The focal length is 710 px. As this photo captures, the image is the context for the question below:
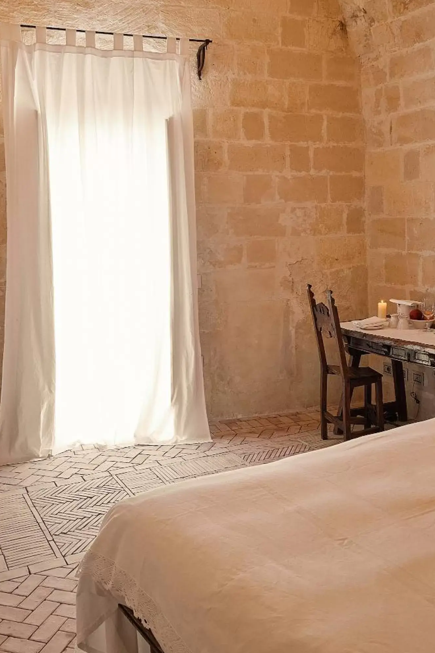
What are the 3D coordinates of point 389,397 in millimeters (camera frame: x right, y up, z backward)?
(1311, -537, -5460)

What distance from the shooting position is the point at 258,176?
5.07 meters

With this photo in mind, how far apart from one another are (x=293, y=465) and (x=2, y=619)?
50.3 inches

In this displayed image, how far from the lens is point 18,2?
14.1ft

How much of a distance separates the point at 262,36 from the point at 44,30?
1590mm

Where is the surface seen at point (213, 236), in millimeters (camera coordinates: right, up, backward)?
(-28, 643, -5010)

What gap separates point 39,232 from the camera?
14.2 ft

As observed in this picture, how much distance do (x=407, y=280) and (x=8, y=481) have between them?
300cm

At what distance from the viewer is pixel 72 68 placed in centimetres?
433

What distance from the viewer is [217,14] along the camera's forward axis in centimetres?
481

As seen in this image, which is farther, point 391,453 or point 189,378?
point 189,378

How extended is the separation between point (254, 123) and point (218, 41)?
62 centimetres

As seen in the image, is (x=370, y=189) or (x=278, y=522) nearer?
(x=278, y=522)

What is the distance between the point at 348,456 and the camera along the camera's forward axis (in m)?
2.35

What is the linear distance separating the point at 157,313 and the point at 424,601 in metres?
3.36

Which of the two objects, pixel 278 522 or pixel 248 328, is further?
pixel 248 328

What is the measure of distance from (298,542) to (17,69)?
11.4 feet

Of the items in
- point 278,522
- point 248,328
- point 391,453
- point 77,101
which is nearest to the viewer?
point 278,522

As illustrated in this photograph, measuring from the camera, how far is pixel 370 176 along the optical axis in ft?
17.7

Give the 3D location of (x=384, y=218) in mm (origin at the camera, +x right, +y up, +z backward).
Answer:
(1259, 814, -5280)

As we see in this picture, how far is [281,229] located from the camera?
17.0ft

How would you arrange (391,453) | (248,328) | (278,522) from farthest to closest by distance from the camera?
(248,328) → (391,453) → (278,522)

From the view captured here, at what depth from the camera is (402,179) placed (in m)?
5.05
